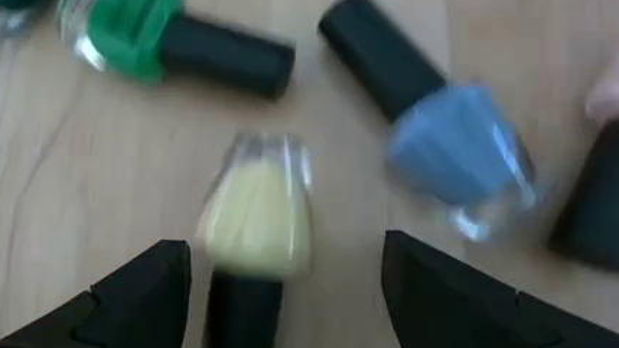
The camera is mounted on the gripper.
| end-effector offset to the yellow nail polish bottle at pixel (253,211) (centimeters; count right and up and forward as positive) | [-0.8, 1.7, -1.6] |
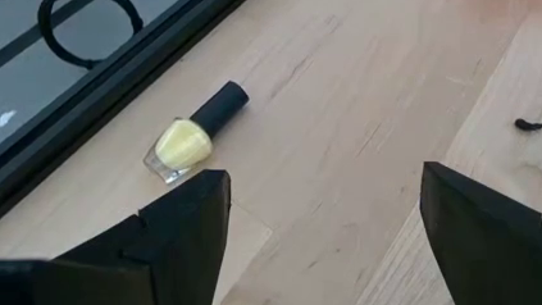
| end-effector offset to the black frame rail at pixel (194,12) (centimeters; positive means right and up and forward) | [-6.7, 2.2, 16.1] |
